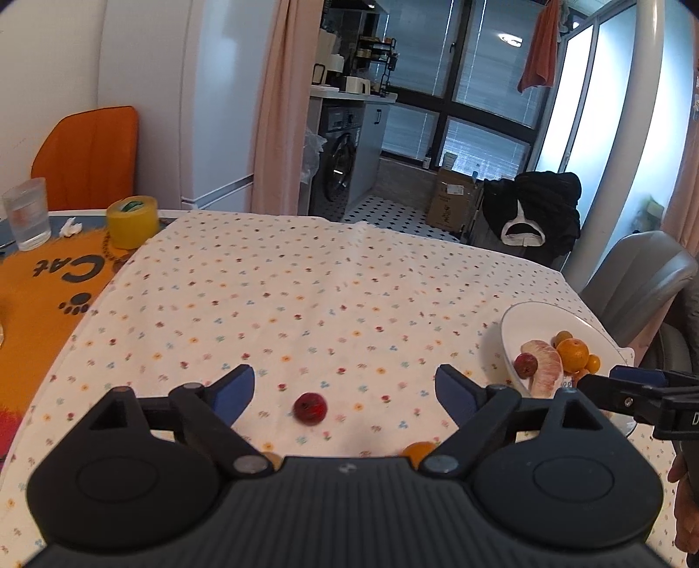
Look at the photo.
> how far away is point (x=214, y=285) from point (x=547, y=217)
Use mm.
1178
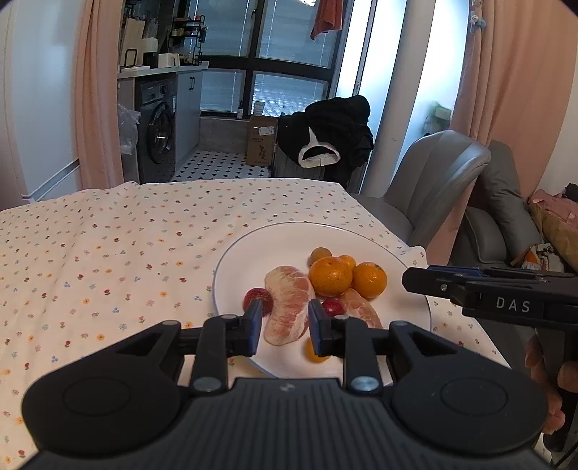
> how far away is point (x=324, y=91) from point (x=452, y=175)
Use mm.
2029
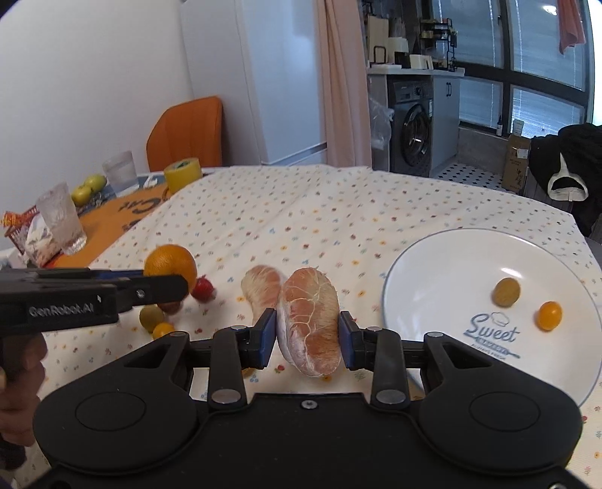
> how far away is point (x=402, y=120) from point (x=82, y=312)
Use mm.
1748
